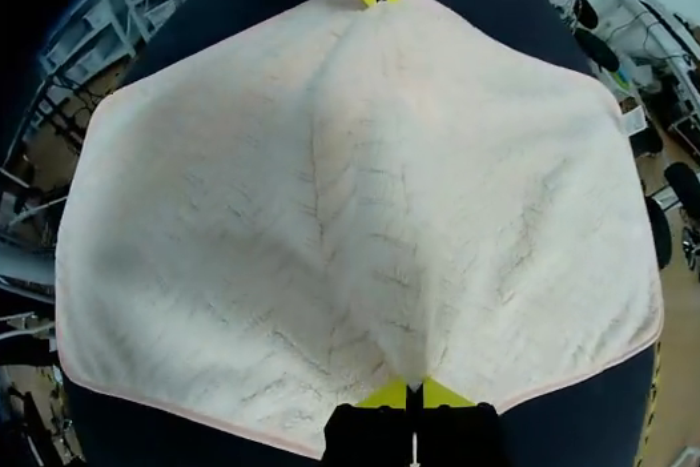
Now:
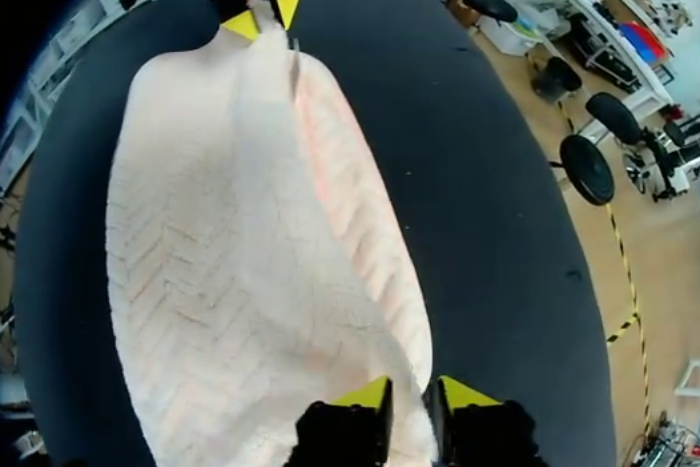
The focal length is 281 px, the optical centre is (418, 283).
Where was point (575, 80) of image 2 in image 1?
[657, 143]
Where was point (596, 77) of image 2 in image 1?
[676, 145]
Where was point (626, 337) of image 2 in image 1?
hidden
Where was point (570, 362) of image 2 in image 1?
[628, 383]
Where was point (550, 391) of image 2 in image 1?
[610, 402]
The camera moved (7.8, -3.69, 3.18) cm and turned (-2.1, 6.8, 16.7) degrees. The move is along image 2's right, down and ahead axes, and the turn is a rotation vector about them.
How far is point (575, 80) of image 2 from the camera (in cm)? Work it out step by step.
Match in image 1: (657, 143)
Lens distortion: too large to triangulate
Depth by eye ≈ 108.5 cm
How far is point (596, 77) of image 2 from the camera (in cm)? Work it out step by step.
Match in image 1: (676, 145)
Lens distortion: too large to triangulate
Depth by eye ≈ 161.5 cm
